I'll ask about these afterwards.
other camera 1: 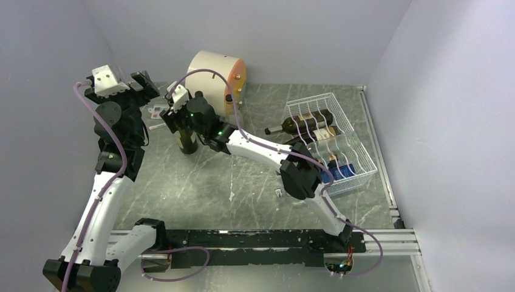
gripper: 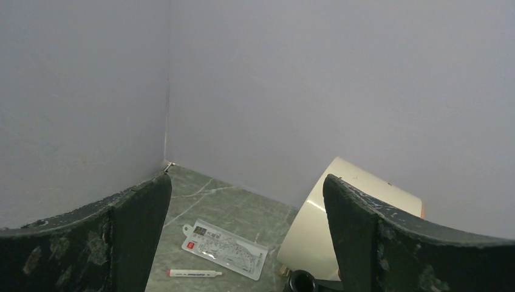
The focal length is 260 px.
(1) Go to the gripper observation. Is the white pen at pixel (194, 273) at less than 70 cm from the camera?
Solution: Yes.
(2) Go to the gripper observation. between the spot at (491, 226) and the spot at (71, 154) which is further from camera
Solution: The spot at (491, 226).
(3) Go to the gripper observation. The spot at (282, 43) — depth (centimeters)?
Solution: 51.8 cm.
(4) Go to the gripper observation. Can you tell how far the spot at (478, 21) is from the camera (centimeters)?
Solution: 42.4 cm.
